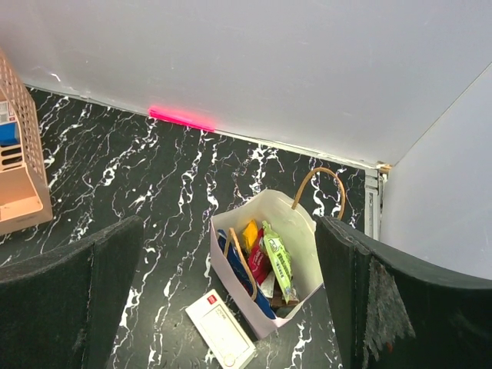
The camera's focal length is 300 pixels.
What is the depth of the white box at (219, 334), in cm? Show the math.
Real size: about 5.5 cm
Opposite edges: (207, 343), (238, 321)
Size in the image = sqrt((238 - 207)^2 + (343 - 321)^2) = 38 px
Depth = focal length * real size / size in the image = 300 * 5.5 / 38 = 43.4 cm
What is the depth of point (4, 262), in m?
0.501
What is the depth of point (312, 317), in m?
0.516
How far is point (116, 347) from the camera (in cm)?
45.9
